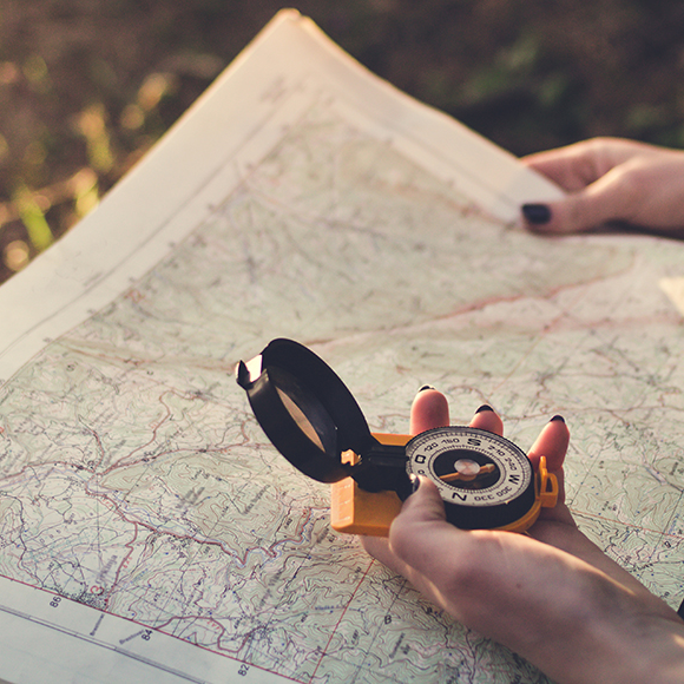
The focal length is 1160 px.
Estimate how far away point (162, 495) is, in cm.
45.3
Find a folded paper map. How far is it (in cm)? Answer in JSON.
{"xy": [163, 448], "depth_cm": 47.4}
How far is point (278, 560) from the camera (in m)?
0.434
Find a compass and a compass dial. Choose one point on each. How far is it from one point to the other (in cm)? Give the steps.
Compass: at (381, 455), depth ≈ 43.1 cm
Compass dial: at (474, 473), depth ≈ 42.7 cm
Gap in the image plane ≈ 3.5 cm
Depth gap = 43.1 − 42.7 = 0.4 cm
Total distance = √(gap in the image plane² + depth gap²) = √(3.5² + 0.4²) = 3.5 cm
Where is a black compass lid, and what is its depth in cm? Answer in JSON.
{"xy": [304, 409], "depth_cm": 43.9}
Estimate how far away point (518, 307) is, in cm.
57.5
